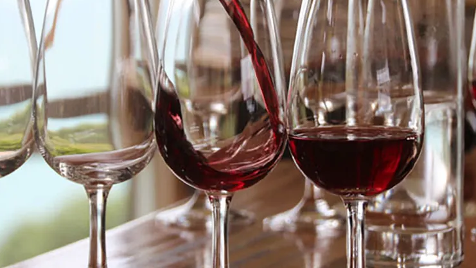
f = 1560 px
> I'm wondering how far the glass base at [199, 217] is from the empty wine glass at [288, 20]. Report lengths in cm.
14.4 centimeters
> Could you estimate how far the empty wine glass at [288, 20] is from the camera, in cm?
98.4 centimeters
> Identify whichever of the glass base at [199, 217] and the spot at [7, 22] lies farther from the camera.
The glass base at [199, 217]
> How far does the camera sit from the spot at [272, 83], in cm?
73.0 centimeters
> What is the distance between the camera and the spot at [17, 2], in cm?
77.4 centimeters
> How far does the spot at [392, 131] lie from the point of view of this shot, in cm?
73.4 centimeters
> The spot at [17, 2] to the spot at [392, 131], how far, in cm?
19.6 centimeters
